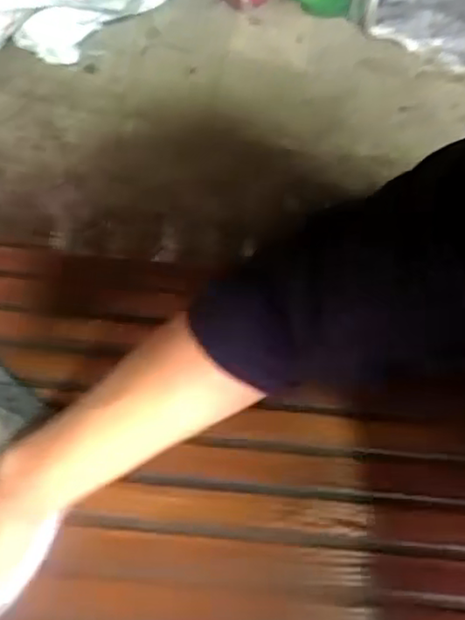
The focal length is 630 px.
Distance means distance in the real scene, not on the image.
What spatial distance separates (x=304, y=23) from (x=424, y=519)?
1.918 ft

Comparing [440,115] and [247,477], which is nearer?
[247,477]

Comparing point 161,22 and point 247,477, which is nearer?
point 247,477

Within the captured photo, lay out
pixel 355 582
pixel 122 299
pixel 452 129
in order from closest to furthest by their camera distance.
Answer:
pixel 355 582, pixel 122 299, pixel 452 129

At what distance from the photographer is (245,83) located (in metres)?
0.723

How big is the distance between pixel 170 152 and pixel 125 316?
0.201 metres

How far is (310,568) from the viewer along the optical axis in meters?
0.452

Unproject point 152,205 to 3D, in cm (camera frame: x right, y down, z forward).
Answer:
(-7.7, -10.2, 60.4)

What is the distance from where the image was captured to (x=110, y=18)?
705 millimetres

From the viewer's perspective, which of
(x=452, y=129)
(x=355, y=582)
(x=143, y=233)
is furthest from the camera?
(x=452, y=129)

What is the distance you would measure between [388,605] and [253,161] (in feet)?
1.343

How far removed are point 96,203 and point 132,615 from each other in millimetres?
352

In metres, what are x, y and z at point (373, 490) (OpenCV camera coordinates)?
(0.104, 0.131, 0.480)

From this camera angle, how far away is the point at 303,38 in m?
0.750

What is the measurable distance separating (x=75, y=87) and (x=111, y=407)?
0.432 meters

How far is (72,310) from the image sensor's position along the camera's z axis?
52.7cm

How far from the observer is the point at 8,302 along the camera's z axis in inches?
20.77

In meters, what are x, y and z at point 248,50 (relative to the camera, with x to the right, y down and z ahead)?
(0.019, -0.313, 0.743)

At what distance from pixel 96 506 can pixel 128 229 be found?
0.253m

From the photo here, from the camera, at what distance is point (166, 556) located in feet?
1.469

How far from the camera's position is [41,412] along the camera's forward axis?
47.5 centimetres

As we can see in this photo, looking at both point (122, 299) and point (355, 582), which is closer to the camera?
point (355, 582)

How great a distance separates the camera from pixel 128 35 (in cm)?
72.0
